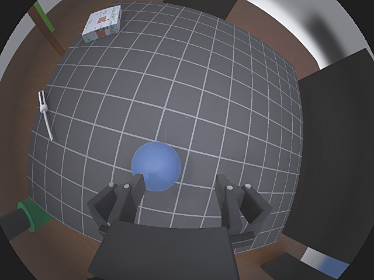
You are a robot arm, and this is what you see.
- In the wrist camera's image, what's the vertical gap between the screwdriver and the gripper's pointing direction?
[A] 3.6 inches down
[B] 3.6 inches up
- B
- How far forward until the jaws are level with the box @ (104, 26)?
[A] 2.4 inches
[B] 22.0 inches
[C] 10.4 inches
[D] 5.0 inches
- D
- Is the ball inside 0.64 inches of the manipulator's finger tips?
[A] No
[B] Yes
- A
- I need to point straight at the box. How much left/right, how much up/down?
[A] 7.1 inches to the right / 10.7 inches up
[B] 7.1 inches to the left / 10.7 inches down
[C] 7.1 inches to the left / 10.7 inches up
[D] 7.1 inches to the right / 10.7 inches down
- C
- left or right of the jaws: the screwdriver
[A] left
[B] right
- A
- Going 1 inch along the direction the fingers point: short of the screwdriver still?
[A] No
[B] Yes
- B
